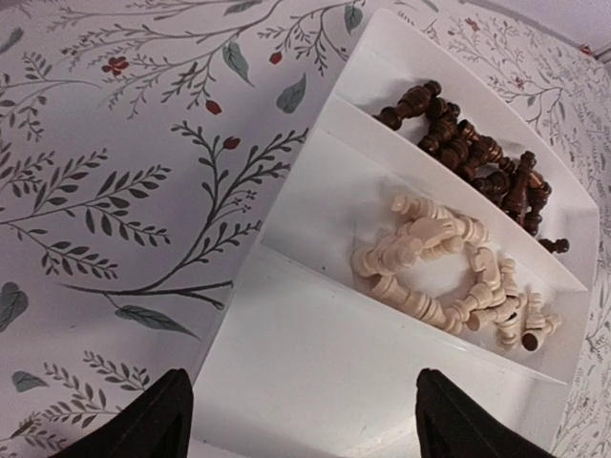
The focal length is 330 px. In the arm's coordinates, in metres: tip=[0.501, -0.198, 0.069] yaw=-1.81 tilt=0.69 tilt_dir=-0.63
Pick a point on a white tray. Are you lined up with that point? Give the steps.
White tray: at (329, 210)
Spot straight below the gripper: (267, 351)
Gap right in the picture ~ 0.034 m
Gap up in the picture ~ 0.073 m
Picture right, in the arm's axes = (cos(yaw), sin(yaw)) = (cos(-1.81), sin(-1.81)) = (-0.237, -0.972)
Picture up, in the arm's axes = (-sin(yaw), cos(yaw)) = (0.972, -0.237)
Move = gap right * picture right + gap up * picture up = 0.034 * (-0.237, -0.972) + 0.073 * (0.972, -0.237) = (0.063, -0.050) m
New position = tip + move = (0.501, -0.198) + (0.063, -0.050) = (0.564, -0.248) m
Length of the move = sqrt(0.063**2 + (-0.050)**2) = 0.080 m
Lined up (within 0.02 m)? 0.080 >= 0.02, so no
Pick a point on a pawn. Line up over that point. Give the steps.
Pawn: at (558, 247)
Spot straight below the gripper: (267, 351)
Gap right in the picture ~ 0.222 m
Gap up in the picture ~ 0.052 m
Picture right, in the arm's axes = (cos(yaw), sin(yaw)) = (cos(-1.81), sin(-1.81)) = (-0.237, -0.972)
Picture up, in the arm's axes = (-sin(yaw), cos(yaw)) = (0.972, -0.237)
Move = gap right * picture right + gap up * picture up = 0.222 * (-0.237, -0.972) + 0.052 * (0.972, -0.237) = (-0.002, -0.228) m
New position = tip + move = (0.501, -0.198) + (-0.002, -0.228) = (0.499, -0.426) m
Length of the move = sqrt((-0.002)**2 + (-0.228)**2) = 0.228 m
Lined up before the move (within 0.02 m)? 0.228 >= 0.02, so no
